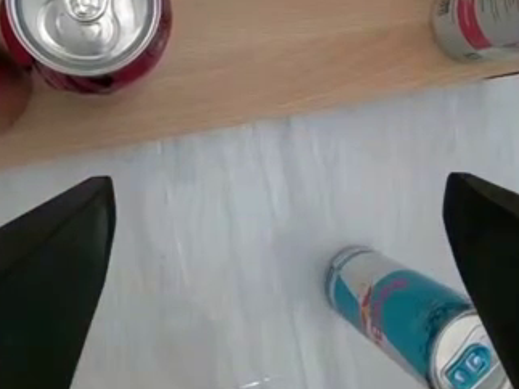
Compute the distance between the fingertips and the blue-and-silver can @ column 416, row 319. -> That's about 20.3 centimetres.
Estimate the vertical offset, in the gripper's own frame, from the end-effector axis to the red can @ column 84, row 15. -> Move the gripper 2.6 centimetres up.
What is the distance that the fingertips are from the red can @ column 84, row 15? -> Around 11.4 centimetres to the red can @ column 84, row 15.
